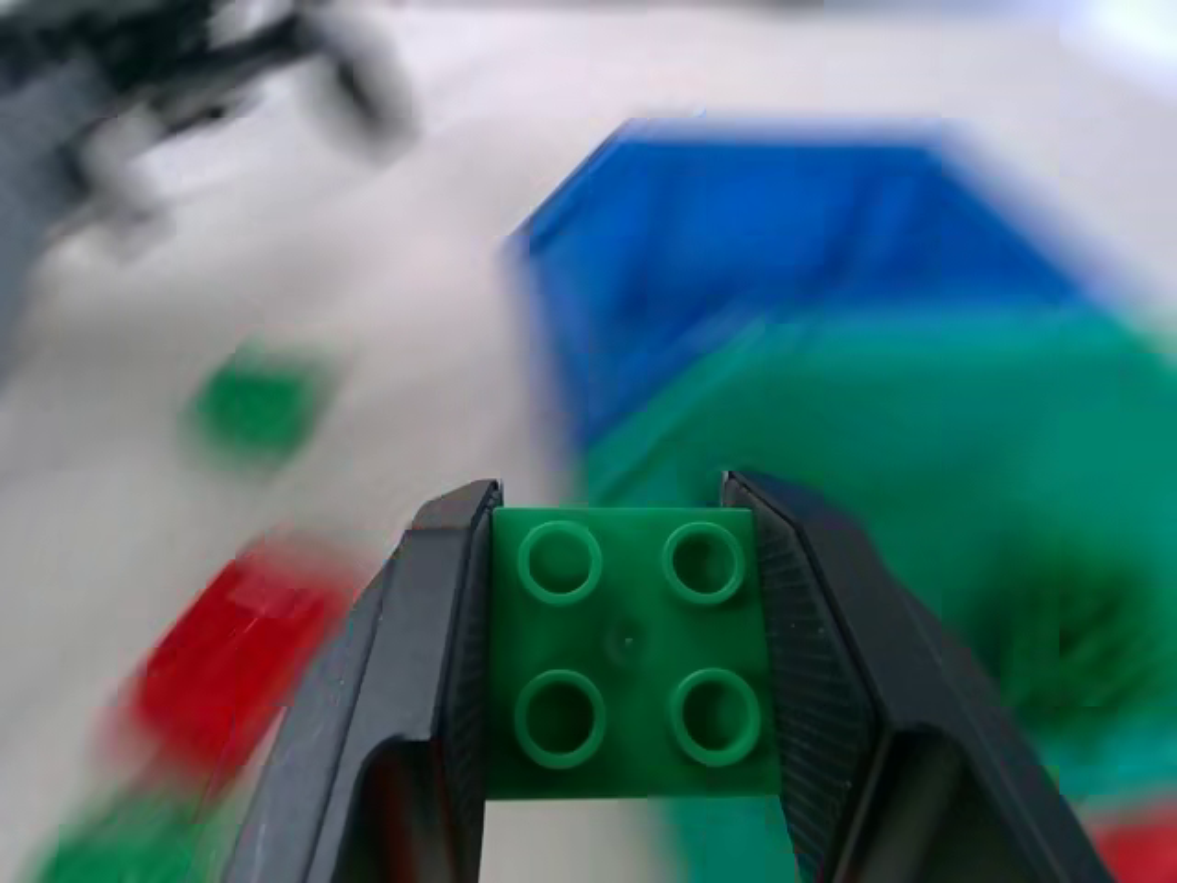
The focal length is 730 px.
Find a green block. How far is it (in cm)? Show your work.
Pixel: (631, 690)
Opposite edges: (633, 510), (633, 795)
Size in the image = 795 − 510 = 285 px
Physical size ≈ 3.1 cm
Distance = focal length × physical size ÷ size in the image = 730 × 3.1 ÷ 285 = 7.9 cm
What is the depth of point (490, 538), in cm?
8.5
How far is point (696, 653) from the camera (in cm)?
8.0
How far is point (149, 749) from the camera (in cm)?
16.7
